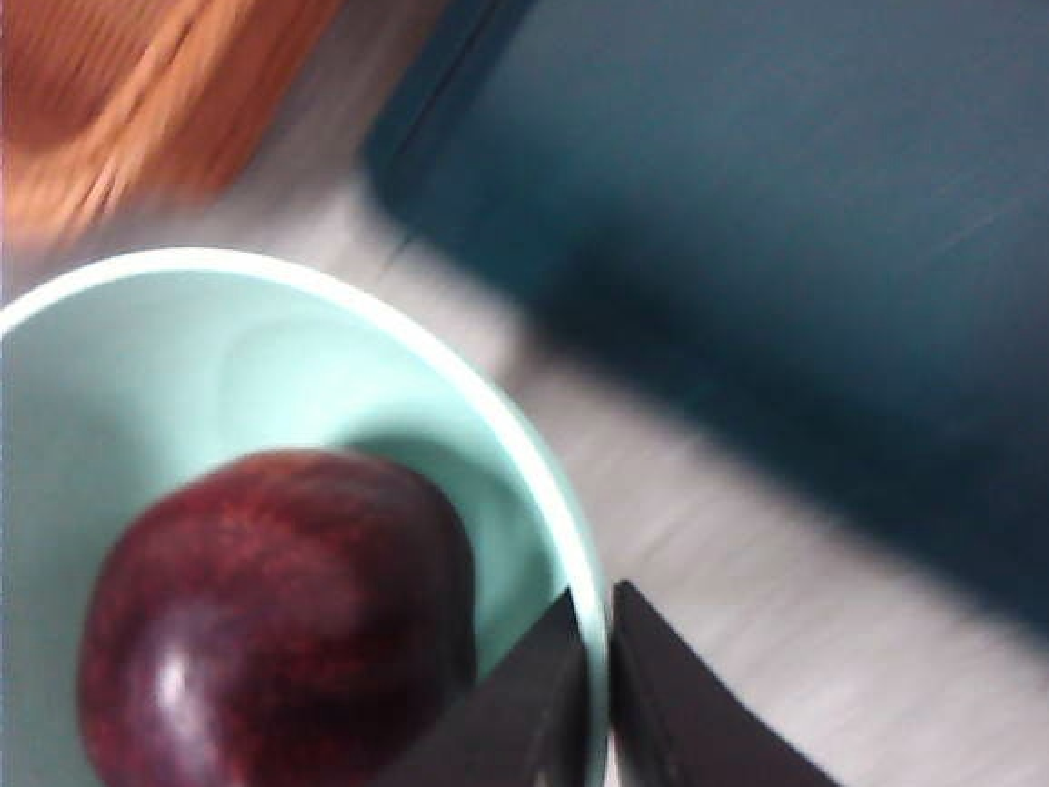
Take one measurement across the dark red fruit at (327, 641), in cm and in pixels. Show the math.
True size ≈ 5.6 cm
Edge pixels: (84, 641), (471, 641)
Size in the image = 471 - 84 = 387 px
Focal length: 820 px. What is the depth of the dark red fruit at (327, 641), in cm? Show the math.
Distance = focal length * true size / size in the image = 820 * 5.6 / 387 = 11.9 cm
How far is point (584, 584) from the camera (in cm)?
10.0
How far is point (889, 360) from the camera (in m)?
0.214
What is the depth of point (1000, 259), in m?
0.211
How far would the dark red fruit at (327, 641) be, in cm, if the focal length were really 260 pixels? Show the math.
Distance = focal length * true size / size in the image = 260 * 5.6 / 387 = 3.8 cm
